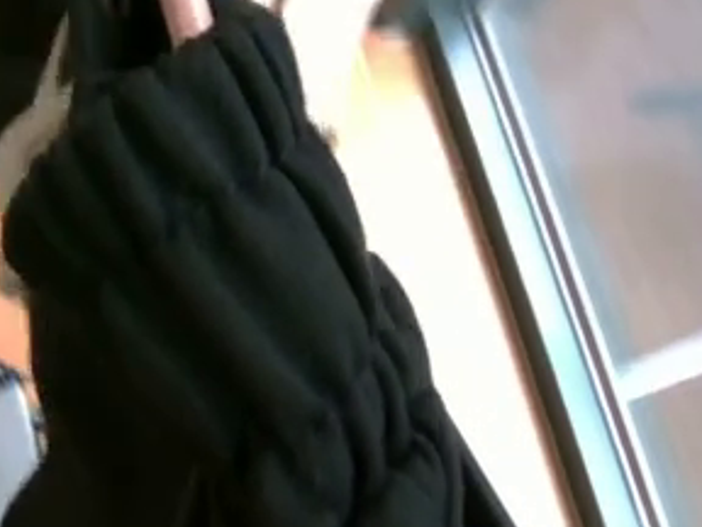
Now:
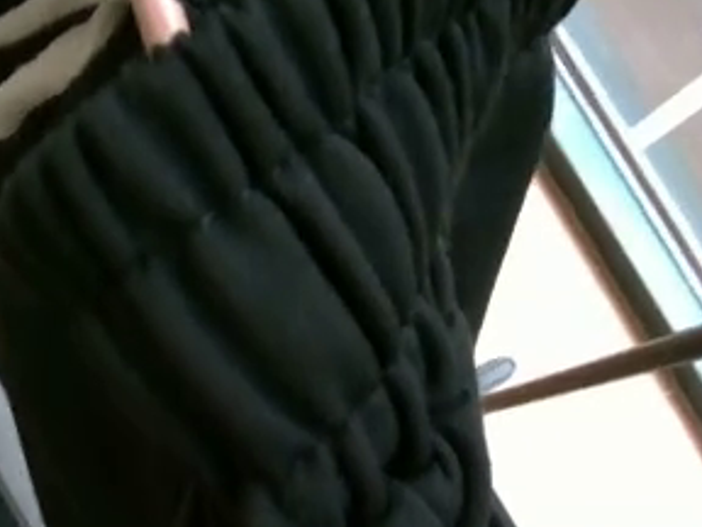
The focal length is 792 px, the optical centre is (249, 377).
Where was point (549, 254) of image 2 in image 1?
[522, 463]
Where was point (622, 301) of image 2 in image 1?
[579, 525]
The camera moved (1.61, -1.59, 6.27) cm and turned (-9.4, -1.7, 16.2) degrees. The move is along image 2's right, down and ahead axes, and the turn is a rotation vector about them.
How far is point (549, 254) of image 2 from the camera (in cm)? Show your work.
In image 1: (522, 463)
Lens distortion: small
With the camera's turn undone = (522, 463) rotated by (9.4, 1.7, -16.2) degrees = (544, 251)
Disparity in x = 544 − 549 = -5 px, too small to triangulate
Depth by eye ≈ 131.4 cm
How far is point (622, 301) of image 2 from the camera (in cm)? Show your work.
In image 1: (579, 525)
Lens distortion: small
With the camera's turn undone = (579, 525) rotated by (9.4, 1.7, -16.2) degrees = (614, 295)
Disparity in x = 614 − 622 = -8 px, too small to triangulate
Depth by eye ≈ 132.5 cm
